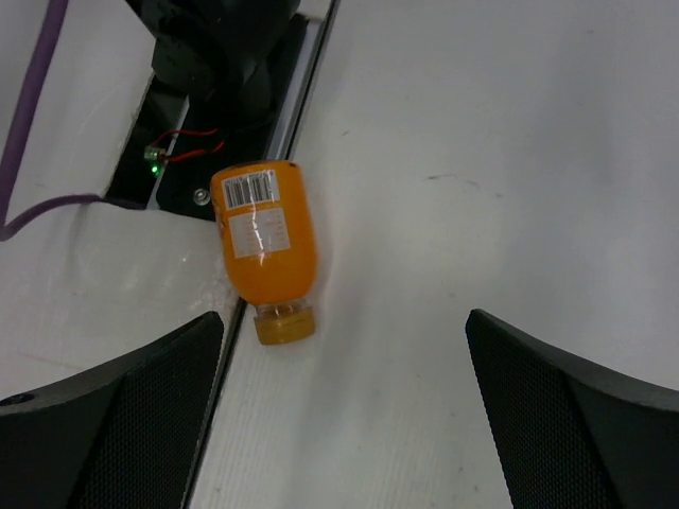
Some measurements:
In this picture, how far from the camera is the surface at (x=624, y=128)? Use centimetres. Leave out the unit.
36.4
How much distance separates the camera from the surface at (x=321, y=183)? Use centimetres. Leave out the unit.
33.9
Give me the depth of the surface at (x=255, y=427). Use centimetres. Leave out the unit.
29.1
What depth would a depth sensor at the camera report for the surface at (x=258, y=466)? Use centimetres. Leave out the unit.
28.5
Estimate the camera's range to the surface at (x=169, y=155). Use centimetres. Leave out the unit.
32.8
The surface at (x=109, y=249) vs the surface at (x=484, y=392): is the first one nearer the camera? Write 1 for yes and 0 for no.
0
